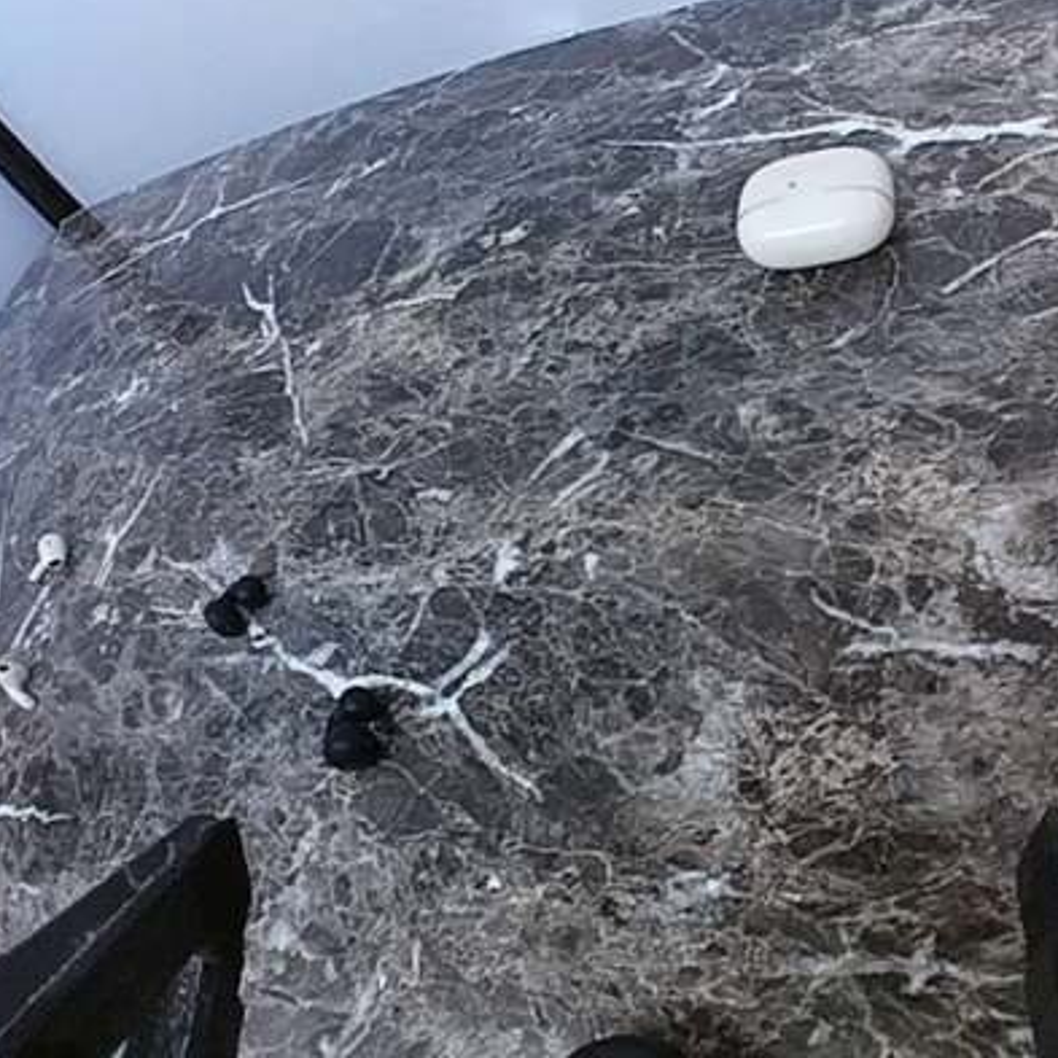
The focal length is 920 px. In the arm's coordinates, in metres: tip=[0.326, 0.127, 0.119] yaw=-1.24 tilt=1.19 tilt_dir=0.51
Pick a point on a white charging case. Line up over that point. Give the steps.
White charging case: pixel (822, 208)
Where the gripper would land: (845, 964)
Error right in the image ≈ 0.027 m (measured in the arm's xy plane; from this camera angle, the point appears left of the landing spot)
Error up in the image ≈ 0.214 m
Image right, in the arm's axes = (cos(yaw), sin(yaw)) = (cos(-1.24), sin(-1.24)) = (0.325, -0.946)
Image up, in the arm's axes = (-sin(yaw), cos(yaw)) = (0.946, 0.325)
Move = error right · image right + error up · image up = 0.027 · (0.325, -0.946) + 0.214 · (0.946, 0.325) = (0.211, 0.044) m
Target = tip + move = (0.326, 0.127) + (0.211, 0.044) = (0.537, 0.171) m
Distance to move = √(0.211² + 0.044²) = 0.216 m
Already lined up (within 0.02 m)? 0.216 ≥ 0.02, so no
